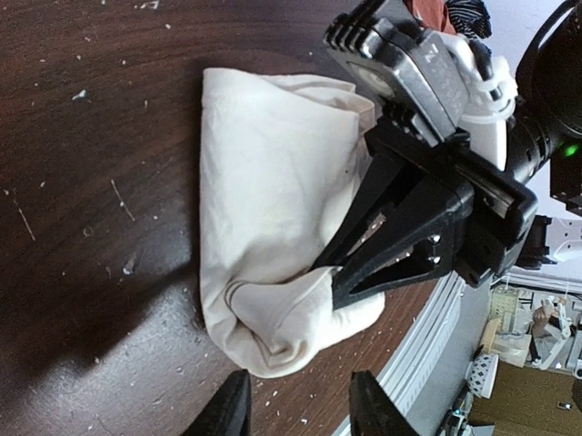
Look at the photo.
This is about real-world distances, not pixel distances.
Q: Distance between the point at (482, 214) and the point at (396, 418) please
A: approx 10.5 centimetres
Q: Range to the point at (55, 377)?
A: The point at (55, 377) sits about 8.4 centimetres away.
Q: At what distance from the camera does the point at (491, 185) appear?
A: The point at (491, 185) sits about 11.8 centimetres away.
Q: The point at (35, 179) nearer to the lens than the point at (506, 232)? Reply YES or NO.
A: YES
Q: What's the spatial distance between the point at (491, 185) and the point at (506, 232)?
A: Best guess: 2.2 centimetres.
